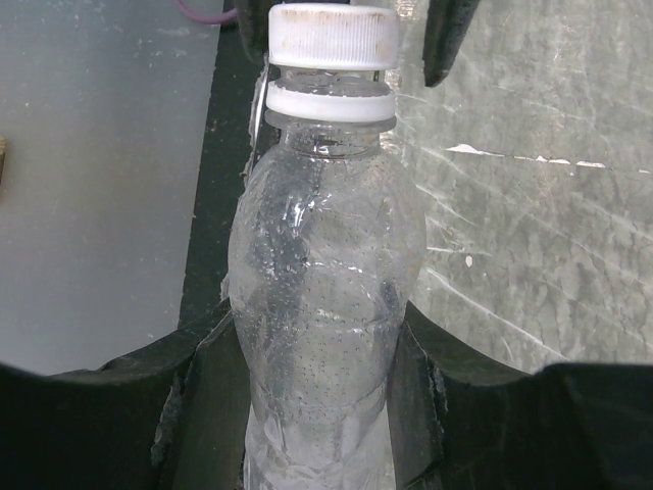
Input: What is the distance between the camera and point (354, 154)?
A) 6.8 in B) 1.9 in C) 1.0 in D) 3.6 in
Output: D)
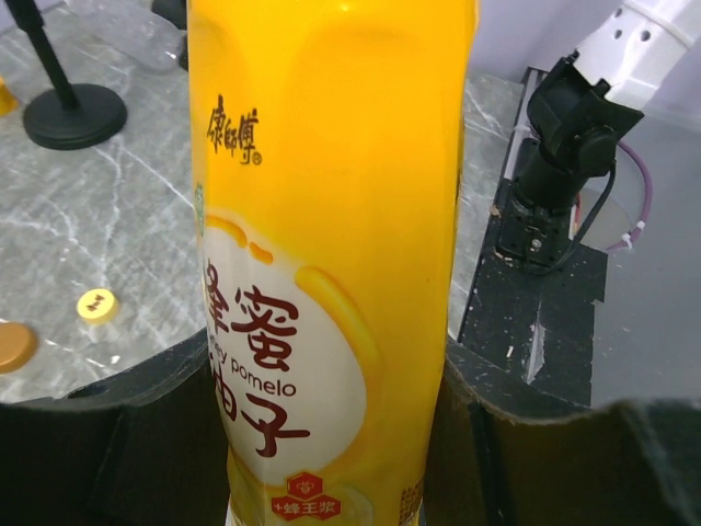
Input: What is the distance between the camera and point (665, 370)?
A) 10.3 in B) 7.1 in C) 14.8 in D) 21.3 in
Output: C)
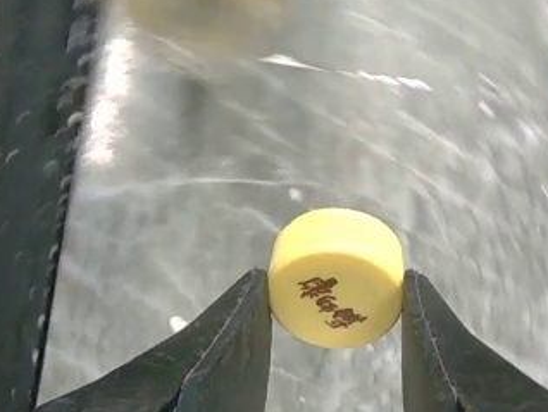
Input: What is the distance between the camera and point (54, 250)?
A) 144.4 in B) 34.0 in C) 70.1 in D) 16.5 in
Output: D)
